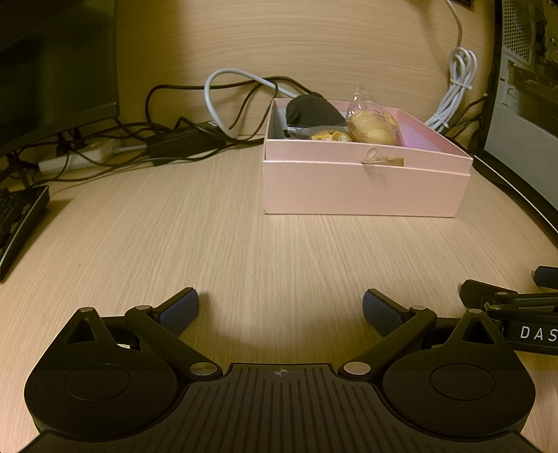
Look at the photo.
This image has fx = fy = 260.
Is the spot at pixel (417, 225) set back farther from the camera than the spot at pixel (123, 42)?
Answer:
no
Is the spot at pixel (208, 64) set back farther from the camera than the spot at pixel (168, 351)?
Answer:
yes
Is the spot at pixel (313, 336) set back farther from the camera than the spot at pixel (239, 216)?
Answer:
no
